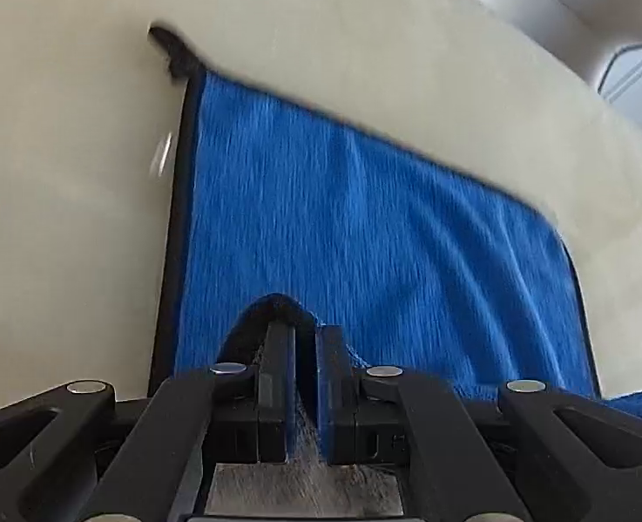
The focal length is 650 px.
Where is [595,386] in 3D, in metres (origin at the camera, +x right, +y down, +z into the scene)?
(0.164, 0.078, 0.366)

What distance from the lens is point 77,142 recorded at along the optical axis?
0.264m

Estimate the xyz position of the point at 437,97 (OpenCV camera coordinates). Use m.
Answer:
(0.080, -0.111, 0.434)

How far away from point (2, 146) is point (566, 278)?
1.095 feet

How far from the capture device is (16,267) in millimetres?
224

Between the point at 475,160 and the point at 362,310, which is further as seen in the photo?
the point at 475,160

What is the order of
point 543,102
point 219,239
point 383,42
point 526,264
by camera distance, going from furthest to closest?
point 543,102
point 383,42
point 526,264
point 219,239

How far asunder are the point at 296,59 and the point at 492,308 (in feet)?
0.595

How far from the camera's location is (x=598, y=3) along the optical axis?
3.400ft

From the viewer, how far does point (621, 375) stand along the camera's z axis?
393 mm

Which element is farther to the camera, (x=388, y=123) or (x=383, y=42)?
(x=383, y=42)

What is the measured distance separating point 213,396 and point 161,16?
0.283m

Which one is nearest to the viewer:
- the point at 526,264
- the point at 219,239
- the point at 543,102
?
the point at 219,239

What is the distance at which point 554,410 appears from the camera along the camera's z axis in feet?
0.296

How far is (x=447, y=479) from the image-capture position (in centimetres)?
7.2

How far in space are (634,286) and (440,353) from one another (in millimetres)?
236

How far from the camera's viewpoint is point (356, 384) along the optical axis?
4.32 inches

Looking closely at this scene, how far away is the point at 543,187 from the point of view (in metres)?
0.452

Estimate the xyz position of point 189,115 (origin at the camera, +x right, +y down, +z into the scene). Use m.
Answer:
(-0.062, -0.068, 0.299)

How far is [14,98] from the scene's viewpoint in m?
0.255

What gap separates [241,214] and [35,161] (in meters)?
0.093

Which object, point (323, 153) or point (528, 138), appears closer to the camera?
point (323, 153)

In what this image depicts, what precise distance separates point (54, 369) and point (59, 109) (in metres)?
0.118
